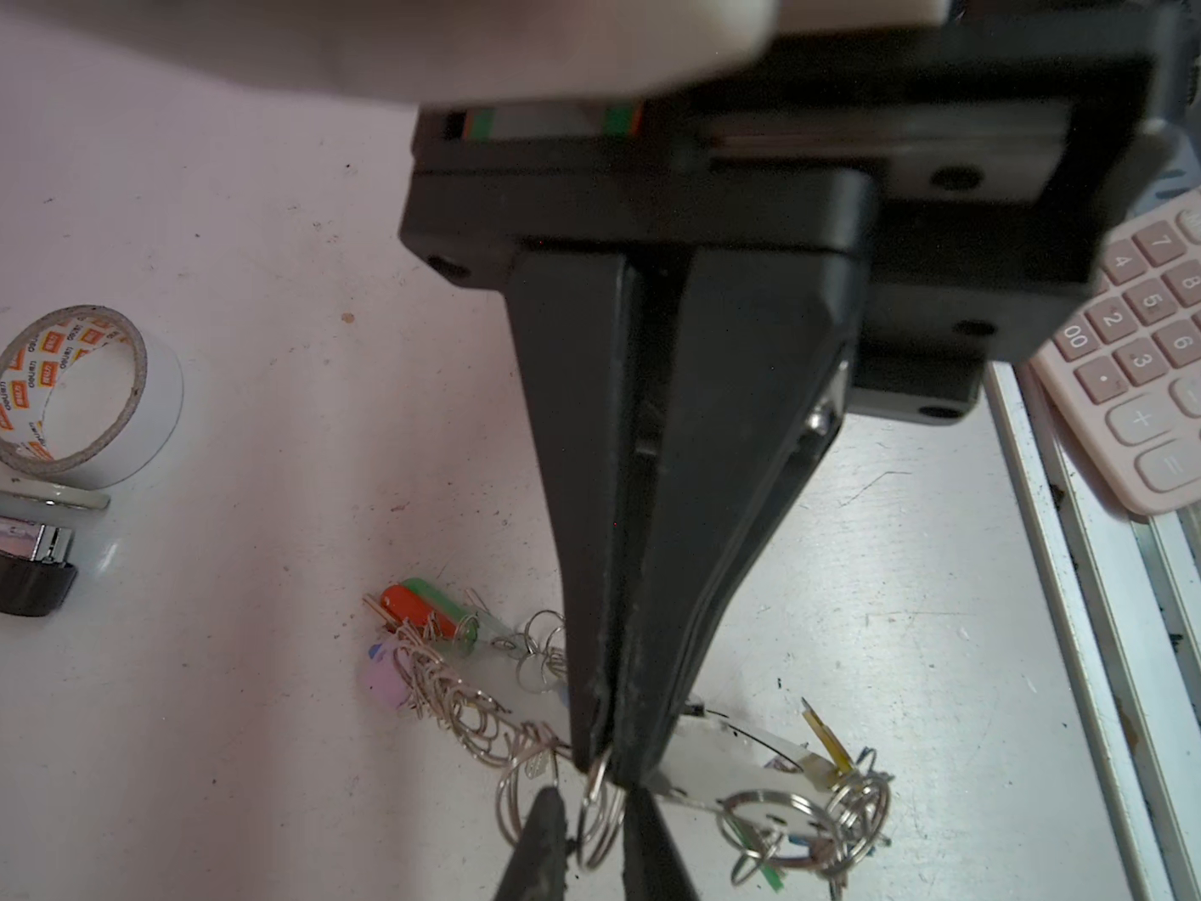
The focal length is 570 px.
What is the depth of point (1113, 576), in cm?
25.1
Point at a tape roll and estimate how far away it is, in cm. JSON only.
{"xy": [82, 391], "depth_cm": 32.3}
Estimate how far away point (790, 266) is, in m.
0.07
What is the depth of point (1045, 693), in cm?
24.2
